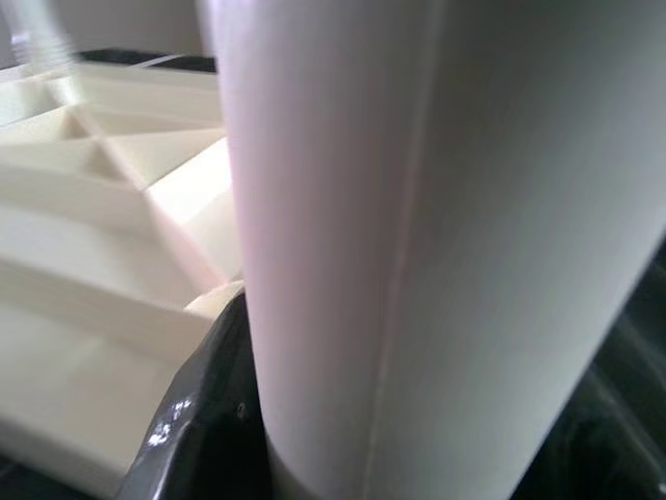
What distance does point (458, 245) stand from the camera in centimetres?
4.6

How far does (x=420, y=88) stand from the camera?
4.0cm

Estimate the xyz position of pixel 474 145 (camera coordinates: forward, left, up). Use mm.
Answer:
(41, -14, 10)

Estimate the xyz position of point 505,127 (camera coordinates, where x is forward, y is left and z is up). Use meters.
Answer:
(0.040, -0.016, 0.011)

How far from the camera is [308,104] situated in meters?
0.045

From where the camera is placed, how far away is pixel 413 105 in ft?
0.134

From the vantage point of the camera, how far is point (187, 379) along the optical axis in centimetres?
6.1

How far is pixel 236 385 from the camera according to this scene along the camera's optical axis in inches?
2.35

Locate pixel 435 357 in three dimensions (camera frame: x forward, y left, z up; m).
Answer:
(0.053, -0.013, -0.014)

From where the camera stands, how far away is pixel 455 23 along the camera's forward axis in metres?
0.037

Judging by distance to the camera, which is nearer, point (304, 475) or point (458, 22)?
point (458, 22)

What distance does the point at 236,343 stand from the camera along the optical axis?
0.212 ft

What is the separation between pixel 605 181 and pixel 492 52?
1.9cm

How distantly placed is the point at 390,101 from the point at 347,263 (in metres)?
0.019

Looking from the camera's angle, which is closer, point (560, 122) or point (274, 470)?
point (560, 122)

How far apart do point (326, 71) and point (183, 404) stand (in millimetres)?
46

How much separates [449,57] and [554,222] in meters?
0.021

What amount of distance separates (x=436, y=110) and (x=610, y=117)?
0.017 metres

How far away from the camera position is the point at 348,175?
0.151 feet
